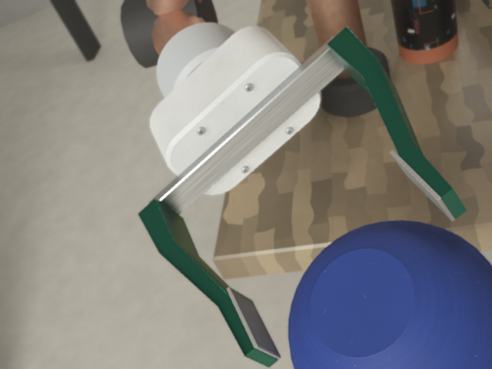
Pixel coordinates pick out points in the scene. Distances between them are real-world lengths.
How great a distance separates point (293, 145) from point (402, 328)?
1.068 ft

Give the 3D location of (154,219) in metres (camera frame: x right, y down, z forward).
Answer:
(-0.049, 0.019, 0.295)

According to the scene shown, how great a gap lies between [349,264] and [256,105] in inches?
4.62

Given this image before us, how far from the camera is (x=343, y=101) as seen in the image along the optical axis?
1.605ft

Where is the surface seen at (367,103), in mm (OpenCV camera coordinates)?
(107, -72, 489)

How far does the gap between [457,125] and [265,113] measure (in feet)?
0.739

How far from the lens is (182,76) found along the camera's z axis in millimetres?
316

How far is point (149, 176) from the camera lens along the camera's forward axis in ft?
5.469

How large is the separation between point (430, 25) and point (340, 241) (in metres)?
0.340

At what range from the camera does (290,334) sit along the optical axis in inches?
8.83

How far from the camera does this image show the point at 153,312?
1288 millimetres

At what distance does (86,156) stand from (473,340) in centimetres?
179.0

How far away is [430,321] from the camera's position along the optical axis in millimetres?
187

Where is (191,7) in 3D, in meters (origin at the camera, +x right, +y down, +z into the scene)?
(-0.038, -0.122, 0.380)

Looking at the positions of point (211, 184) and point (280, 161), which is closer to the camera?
point (211, 184)

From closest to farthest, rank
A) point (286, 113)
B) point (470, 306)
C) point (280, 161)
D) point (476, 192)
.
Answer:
point (470, 306) < point (286, 113) < point (476, 192) < point (280, 161)

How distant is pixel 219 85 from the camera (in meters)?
0.292

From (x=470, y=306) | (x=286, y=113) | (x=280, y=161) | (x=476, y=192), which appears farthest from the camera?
(x=280, y=161)

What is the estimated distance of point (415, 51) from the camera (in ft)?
1.703

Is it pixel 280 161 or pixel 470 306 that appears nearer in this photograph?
pixel 470 306

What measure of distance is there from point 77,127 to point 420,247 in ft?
6.417

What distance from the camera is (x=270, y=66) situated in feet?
0.938
